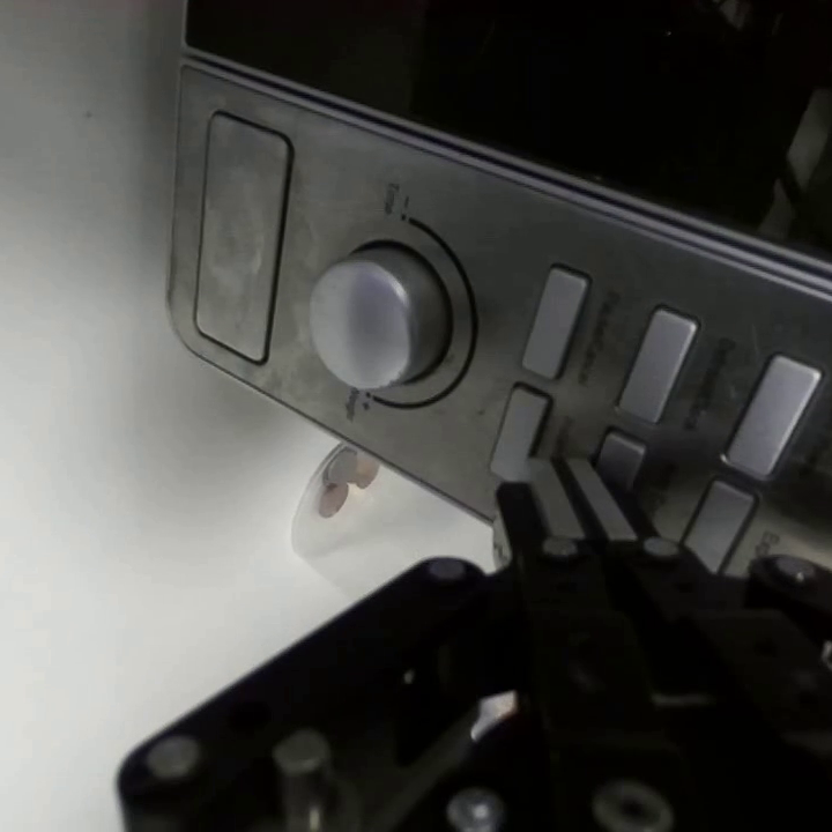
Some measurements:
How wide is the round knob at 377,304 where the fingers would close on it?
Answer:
3.0 cm.
